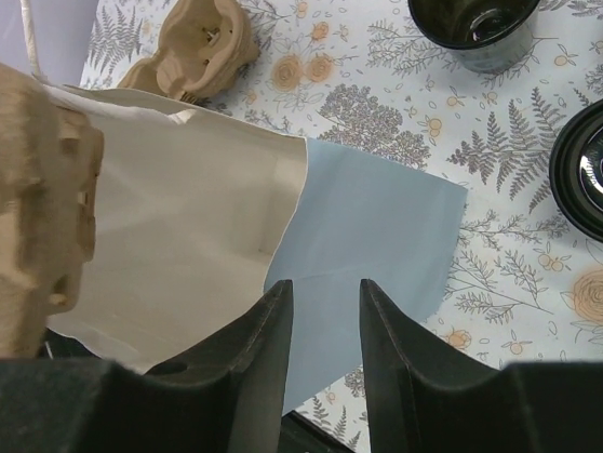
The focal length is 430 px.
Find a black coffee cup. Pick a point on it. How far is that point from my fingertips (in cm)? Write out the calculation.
Where the fingertips would meet: at (324, 290), depth ~ 14.9 cm
Black coffee cup: at (478, 14), depth ~ 35.9 cm
Ahead = object depth - fingertip depth = 35.9 - 14.9 = 21.0 cm
Right of the fingertips ~ 12.9 cm
Down from the fingertips ~ -20.8 cm
Distance = sqrt(ahead**2 + right**2 + down**2) = sqrt(21.0**2 + 12.9**2 + (-20.8)**2) = 32.2 cm
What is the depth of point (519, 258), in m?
0.352
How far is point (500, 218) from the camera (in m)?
0.358
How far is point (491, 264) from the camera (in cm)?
36.2
